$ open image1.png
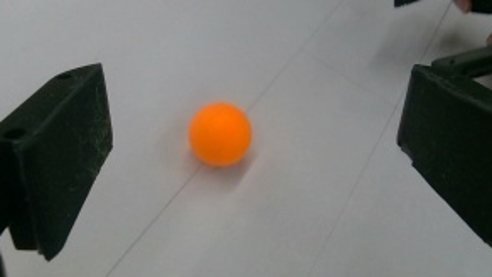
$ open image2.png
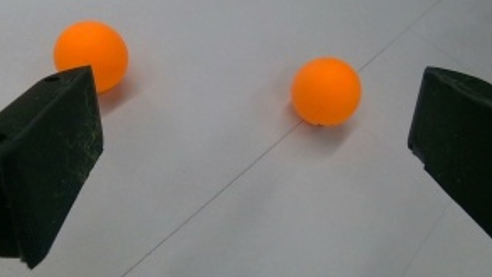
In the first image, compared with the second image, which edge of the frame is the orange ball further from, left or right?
Right
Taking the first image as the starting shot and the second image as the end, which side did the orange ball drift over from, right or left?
Left
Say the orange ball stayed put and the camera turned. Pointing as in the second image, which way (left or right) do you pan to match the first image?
Right
